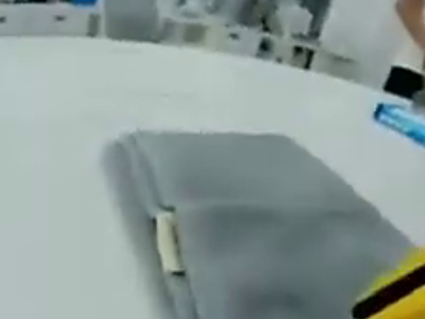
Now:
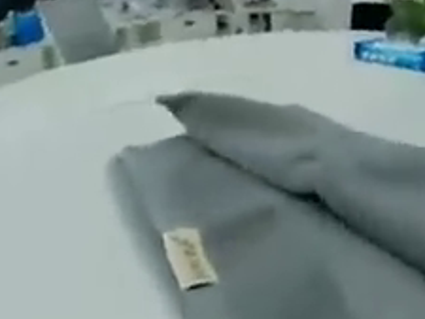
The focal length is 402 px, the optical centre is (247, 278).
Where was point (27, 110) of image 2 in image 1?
[57, 69]
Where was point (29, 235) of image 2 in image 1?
[23, 182]
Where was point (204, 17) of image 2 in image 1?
[250, 35]
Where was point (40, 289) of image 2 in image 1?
[18, 232]
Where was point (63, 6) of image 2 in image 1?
out of view
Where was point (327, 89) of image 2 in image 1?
[337, 138]
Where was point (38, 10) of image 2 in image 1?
out of view
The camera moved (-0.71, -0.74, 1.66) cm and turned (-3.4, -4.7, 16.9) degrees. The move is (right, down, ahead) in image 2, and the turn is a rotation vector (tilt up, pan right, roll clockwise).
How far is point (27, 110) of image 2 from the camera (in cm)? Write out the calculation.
In image 1: (57, 69)
Lens distortion: too large to triangulate
Depth: about 50.9 cm
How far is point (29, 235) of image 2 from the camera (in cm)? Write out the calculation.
In image 1: (23, 182)
Lens distortion: too large to triangulate
Depth: about 23.1 cm
